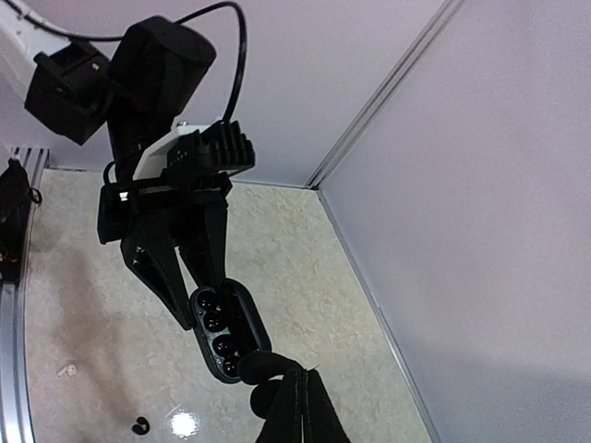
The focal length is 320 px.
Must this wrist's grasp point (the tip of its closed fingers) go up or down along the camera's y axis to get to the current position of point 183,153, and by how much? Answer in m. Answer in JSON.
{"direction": "up", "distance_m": 0.088}

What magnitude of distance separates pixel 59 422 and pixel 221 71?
651 mm

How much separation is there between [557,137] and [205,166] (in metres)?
0.589

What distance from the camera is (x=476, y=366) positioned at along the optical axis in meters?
0.524

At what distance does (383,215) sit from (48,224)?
72.1 cm

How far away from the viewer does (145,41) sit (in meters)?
0.181

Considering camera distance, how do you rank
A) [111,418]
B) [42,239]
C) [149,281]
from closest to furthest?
[149,281] < [111,418] < [42,239]

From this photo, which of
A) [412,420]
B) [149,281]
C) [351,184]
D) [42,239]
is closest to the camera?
[149,281]

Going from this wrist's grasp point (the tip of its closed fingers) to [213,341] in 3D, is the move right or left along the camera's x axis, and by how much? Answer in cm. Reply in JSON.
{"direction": "left", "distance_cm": 5.4}

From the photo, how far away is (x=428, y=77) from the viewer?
0.639 meters

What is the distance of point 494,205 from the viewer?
0.525 m

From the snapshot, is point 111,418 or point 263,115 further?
point 263,115

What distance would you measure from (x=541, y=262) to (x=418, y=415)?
16.36 inches

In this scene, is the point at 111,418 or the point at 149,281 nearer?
the point at 149,281

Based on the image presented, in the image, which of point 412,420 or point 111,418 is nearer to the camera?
point 111,418

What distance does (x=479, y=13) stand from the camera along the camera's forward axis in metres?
0.511

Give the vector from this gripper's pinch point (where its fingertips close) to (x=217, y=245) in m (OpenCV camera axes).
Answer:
(-0.057, -0.035, 0.123)

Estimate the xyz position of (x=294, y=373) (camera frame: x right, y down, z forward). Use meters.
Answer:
(-0.001, 0.046, 0.086)

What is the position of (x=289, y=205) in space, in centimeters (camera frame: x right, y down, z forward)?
(-1.8, -3.7, 80.5)

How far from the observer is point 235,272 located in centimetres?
59.4

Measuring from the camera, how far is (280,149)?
0.800m

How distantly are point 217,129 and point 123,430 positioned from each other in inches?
16.74

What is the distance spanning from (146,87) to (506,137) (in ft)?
1.968

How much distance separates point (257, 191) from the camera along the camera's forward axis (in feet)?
2.556

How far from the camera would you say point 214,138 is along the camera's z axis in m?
0.148

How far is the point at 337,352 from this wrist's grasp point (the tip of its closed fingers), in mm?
545

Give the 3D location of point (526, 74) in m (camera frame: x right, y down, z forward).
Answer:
(0.446, -0.282, 0.452)
